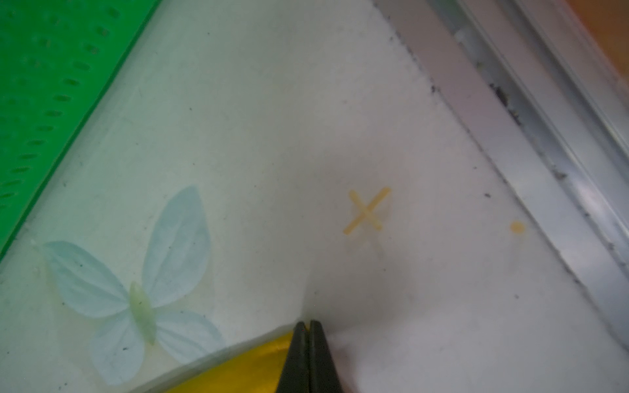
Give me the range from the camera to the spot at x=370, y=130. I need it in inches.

3.4

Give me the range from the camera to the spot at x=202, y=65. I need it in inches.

3.7

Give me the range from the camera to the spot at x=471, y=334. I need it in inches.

3.4

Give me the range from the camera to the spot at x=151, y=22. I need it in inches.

3.8

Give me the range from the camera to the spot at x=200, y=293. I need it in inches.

4.2

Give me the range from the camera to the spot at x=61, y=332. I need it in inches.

5.0

